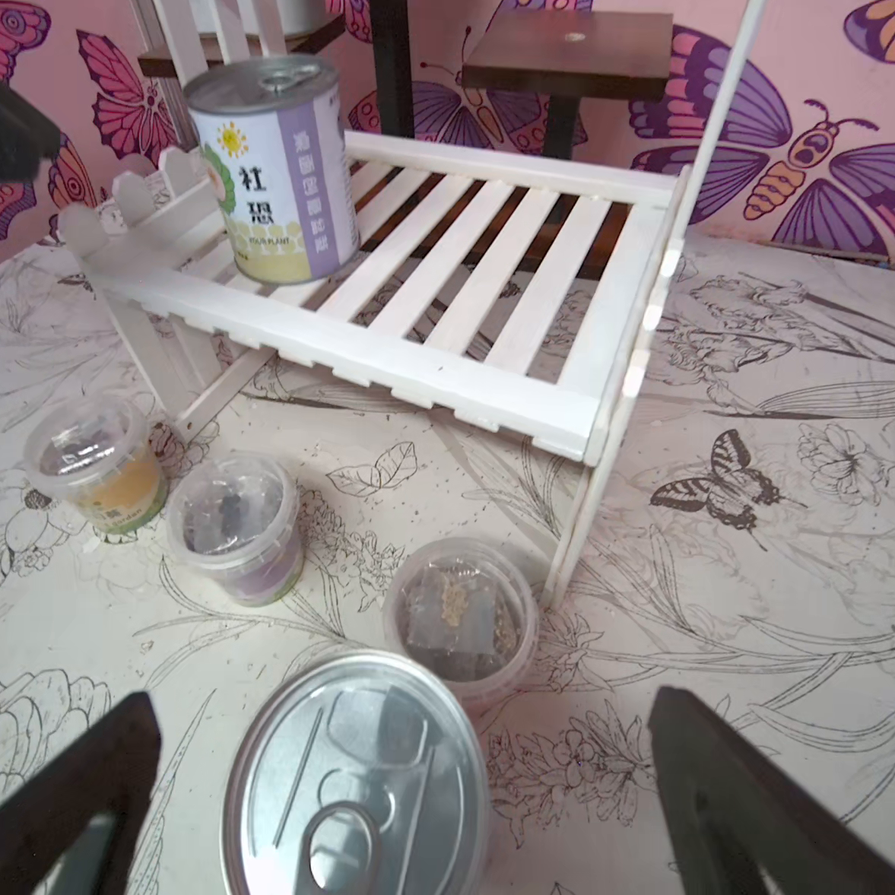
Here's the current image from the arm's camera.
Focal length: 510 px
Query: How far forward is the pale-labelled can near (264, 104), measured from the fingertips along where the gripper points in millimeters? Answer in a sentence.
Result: The gripper's remaining advance to be level with the pale-labelled can near (264, 104) is 196 millimeters.
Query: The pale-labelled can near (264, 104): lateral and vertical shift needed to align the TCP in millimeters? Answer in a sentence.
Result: In its own frame, the gripper should go toward the pale-labelled can near (264, 104) by 64 millimeters to the left and 106 millimeters up.
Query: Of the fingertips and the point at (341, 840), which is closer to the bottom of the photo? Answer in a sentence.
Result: The point at (341, 840) is closer to the bottom edge than the fingertips.
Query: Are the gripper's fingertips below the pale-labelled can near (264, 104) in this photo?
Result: Yes.
